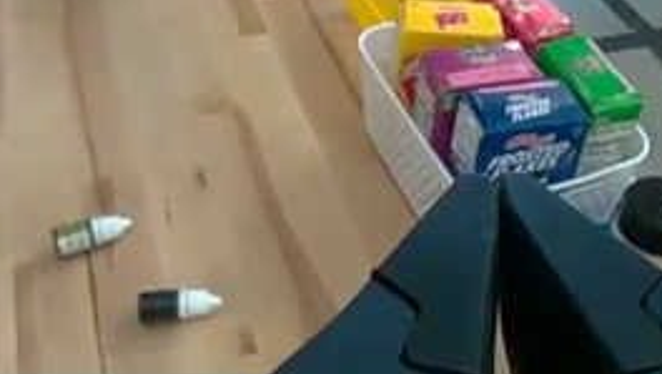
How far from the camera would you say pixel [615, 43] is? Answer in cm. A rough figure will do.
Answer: 216 cm
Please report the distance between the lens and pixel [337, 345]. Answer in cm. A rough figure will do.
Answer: 7 cm
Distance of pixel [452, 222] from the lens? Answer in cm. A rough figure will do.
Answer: 9 cm
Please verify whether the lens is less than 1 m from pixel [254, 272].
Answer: yes
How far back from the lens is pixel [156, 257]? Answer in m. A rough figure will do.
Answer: 0.56 m
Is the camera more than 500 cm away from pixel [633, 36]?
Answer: no
